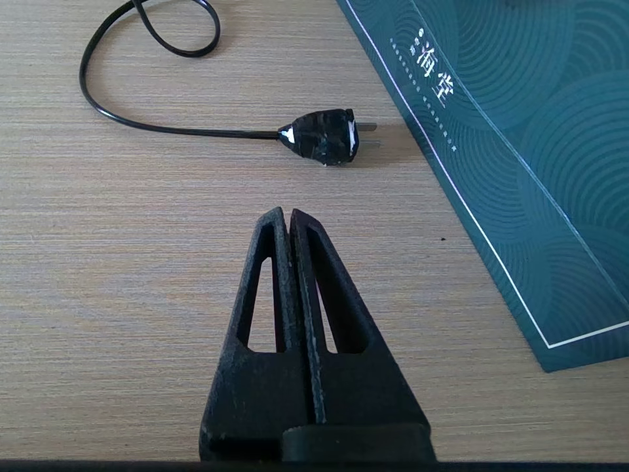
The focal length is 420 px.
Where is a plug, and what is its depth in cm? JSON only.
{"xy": [321, 135], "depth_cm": 23.0}
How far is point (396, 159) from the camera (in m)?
0.253
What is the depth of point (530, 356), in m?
0.213
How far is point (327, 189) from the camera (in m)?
0.241
